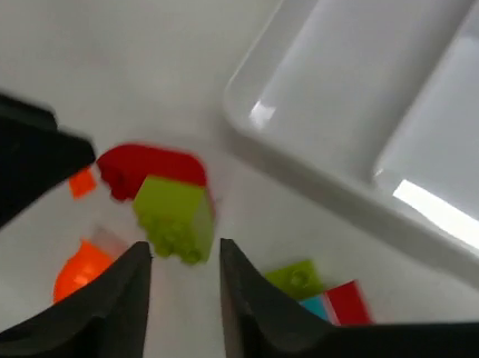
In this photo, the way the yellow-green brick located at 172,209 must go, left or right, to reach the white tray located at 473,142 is right.
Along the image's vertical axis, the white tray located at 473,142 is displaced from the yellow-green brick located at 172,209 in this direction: up.
